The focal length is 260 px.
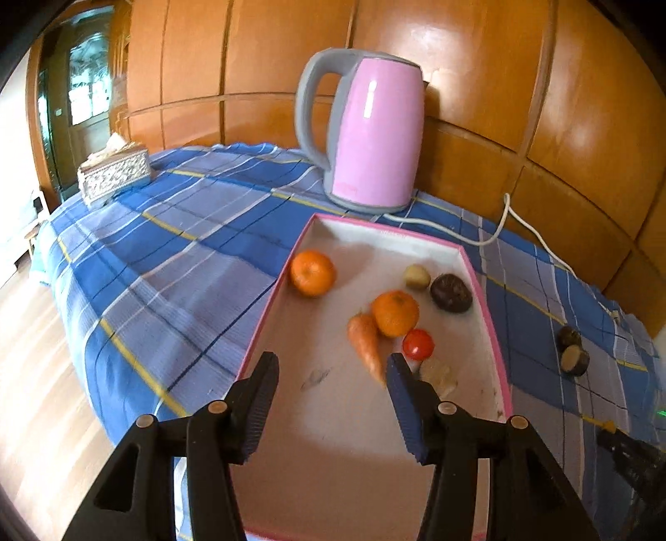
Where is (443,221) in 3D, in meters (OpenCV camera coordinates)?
(0.187, -0.085, 0.402)

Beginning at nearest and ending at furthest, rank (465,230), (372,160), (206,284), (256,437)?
(256,437), (206,284), (372,160), (465,230)

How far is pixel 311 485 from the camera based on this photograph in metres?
0.113

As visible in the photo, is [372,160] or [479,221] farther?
[479,221]

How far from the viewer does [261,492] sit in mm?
105

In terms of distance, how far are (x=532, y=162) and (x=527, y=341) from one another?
1.214 ft

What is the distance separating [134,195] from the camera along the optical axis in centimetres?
39.8

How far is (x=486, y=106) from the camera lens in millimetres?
352

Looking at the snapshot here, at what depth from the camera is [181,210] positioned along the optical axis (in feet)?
1.159

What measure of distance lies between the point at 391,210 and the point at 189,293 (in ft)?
0.983

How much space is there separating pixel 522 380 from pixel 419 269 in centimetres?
16.3

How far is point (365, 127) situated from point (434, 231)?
0.182 metres

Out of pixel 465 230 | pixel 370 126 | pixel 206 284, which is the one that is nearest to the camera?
pixel 206 284

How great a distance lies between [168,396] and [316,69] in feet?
1.252

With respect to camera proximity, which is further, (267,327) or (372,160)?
(372,160)

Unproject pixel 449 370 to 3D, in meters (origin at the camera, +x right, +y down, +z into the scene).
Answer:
(0.085, 0.071, 0.162)

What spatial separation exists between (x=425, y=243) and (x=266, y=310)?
0.204 meters

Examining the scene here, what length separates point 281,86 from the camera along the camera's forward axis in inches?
19.93

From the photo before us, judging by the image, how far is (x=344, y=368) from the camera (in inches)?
7.17

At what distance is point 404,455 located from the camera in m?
0.133

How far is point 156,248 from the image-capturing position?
0.894 ft

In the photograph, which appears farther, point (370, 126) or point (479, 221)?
point (479, 221)

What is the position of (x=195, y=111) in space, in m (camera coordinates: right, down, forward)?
(-0.445, -0.532, 0.632)
